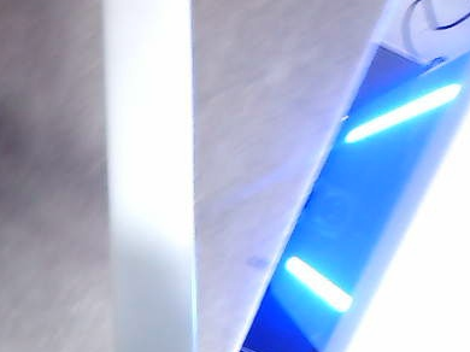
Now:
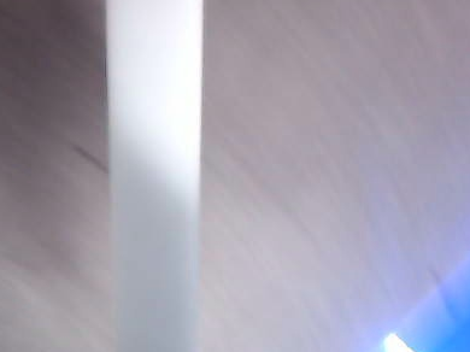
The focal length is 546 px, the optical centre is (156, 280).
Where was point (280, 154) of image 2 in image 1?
[50, 202]
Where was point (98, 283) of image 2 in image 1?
out of view
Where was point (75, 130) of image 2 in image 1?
out of view
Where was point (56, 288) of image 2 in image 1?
out of view
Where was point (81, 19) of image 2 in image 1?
out of view
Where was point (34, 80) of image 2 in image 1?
out of view
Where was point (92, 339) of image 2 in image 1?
out of view
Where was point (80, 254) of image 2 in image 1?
out of view
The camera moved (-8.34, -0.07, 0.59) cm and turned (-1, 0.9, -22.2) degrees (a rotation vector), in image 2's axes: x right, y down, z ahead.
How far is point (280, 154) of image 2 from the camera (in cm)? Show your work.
Same point in image 1: (50, 202)
Lens distortion: small
Without the rotation = (50, 202) rotated by (1, -0.9, 22.2) degrees = (80, 156)
Disparity in x = 80 − 280 = -200 px
Pixels from centre = 80 − 156 = -76 px
Depth = (focal length × move right − pixels from centre × move ahead) ÷ disparity = (546 × (-8.34) − (-76) × 0.59) ÷ (-200) = (-4553.64 − (-44.84)) ÷ (-200) = -4508.8 ÷ (-200) = 22.5 cm
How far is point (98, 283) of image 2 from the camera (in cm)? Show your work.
Same point in image 1: out of view, so can't triangulate
Estimated depth ≈ 23.9 cm
